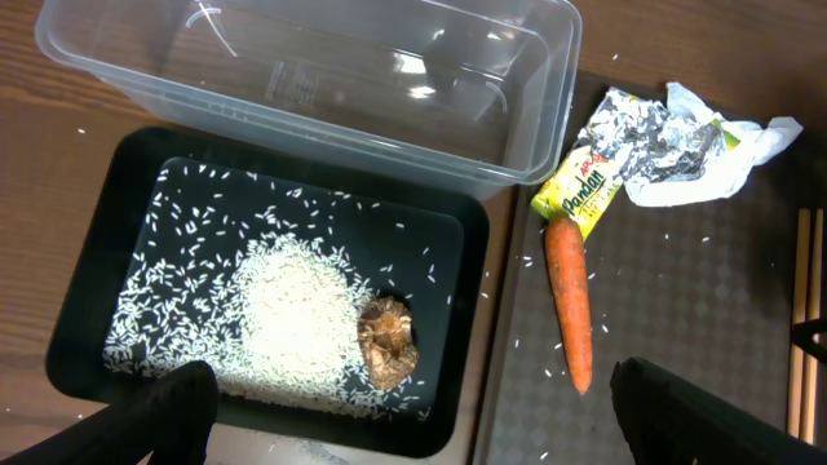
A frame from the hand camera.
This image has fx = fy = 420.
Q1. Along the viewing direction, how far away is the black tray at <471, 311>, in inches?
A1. about 12.2 in

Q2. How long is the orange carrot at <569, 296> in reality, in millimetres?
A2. about 135 mm

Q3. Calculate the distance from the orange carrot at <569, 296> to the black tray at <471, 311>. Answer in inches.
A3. about 3.1 in

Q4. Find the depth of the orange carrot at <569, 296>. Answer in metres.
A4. about 0.320 m

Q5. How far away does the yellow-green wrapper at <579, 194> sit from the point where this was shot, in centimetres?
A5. about 34.5 cm

